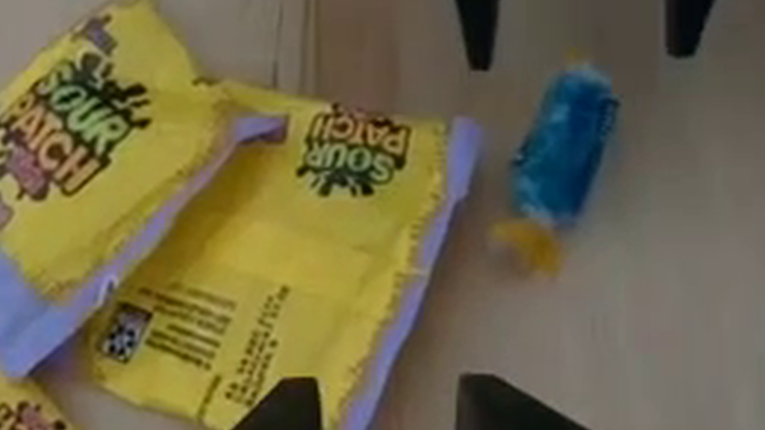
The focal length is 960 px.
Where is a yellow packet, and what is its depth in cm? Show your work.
Position in the image: (278, 287)
Edges: (209, 425), (340, 107)
Span in the image = √((340 − 209)² + (425 − 107)²) = 344 px
Real span ≈ 7.2 cm
Depth = focal length × real span ÷ span in the image = 960 × 7.2 ÷ 344 = 20.1 cm
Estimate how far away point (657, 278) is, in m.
0.188
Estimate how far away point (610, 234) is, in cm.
19.4
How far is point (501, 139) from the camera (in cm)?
20.8
